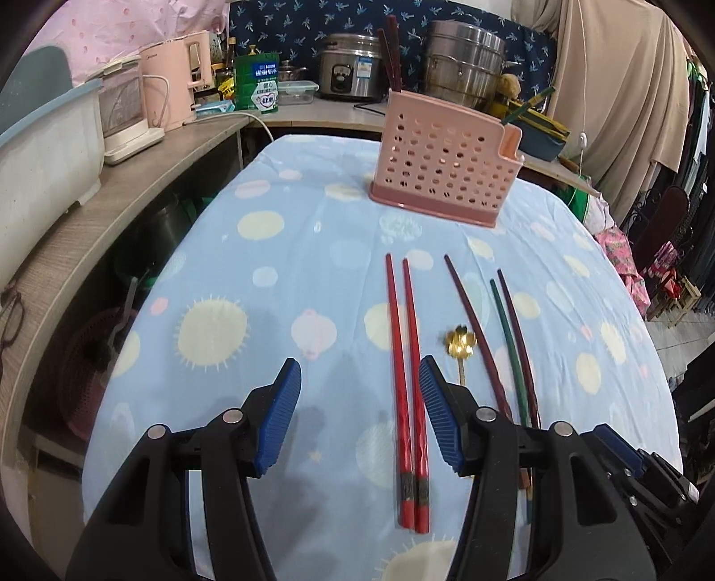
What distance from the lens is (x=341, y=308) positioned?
0.738ft

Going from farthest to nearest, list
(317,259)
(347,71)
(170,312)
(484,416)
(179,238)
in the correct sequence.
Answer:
(347,71) > (179,238) > (317,259) > (170,312) > (484,416)

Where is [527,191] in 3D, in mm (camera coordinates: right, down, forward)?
(370, -217, 493)

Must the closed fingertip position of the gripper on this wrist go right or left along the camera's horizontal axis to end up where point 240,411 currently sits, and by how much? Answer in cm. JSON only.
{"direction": "left", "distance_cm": 3.7}

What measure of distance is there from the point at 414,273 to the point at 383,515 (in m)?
0.21

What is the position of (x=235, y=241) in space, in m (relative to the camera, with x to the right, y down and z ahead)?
(-0.127, -0.050, 0.263)

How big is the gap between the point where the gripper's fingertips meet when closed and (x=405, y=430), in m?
0.07

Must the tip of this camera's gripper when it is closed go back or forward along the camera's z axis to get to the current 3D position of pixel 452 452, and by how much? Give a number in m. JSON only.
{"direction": "back", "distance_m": 0.061}

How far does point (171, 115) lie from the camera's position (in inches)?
17.04

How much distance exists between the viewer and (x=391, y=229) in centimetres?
30.5

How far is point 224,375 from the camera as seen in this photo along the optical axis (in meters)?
0.17

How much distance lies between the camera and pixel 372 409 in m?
0.17

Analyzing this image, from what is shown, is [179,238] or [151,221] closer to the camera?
[151,221]

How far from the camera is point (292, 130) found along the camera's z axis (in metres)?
0.59

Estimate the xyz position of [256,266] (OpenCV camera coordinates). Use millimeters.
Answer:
(-95, -22, 244)

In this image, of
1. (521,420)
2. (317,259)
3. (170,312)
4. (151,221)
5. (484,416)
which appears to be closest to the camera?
(484,416)

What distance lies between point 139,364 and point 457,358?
258mm

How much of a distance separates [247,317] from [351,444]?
125mm

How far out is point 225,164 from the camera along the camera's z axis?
0.60 m

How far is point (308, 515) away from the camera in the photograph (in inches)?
4.70

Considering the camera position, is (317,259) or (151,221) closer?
(317,259)

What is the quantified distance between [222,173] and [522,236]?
0.70m

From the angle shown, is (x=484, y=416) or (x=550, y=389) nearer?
(x=484, y=416)

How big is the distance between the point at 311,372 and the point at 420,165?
26.0 centimetres

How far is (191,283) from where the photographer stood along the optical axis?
0.22 metres

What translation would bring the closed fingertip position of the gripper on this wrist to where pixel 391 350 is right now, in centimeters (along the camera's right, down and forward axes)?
(2.6, 1.1, 7.4)

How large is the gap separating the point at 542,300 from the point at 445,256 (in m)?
0.13
